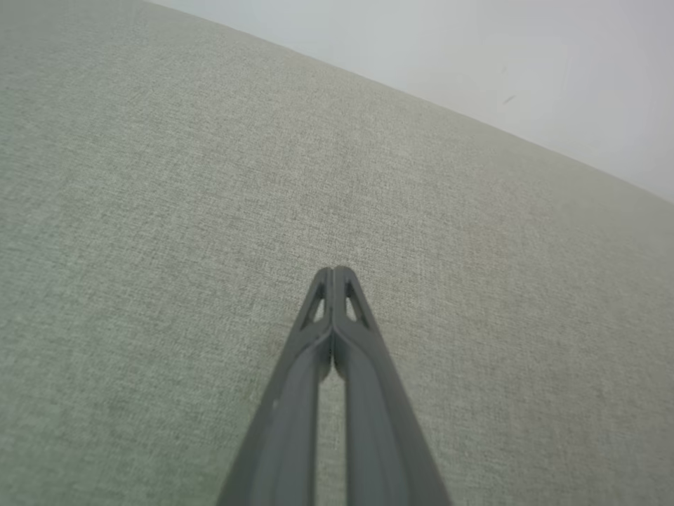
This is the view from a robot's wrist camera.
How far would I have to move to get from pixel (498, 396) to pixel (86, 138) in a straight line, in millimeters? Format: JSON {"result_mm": 237}
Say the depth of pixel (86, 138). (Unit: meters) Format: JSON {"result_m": 0.170}
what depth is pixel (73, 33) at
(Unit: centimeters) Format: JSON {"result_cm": 24.7}
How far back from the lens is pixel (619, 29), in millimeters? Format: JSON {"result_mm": 481}
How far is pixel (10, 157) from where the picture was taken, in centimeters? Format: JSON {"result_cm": 15.0}
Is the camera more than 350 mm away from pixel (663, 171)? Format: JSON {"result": true}
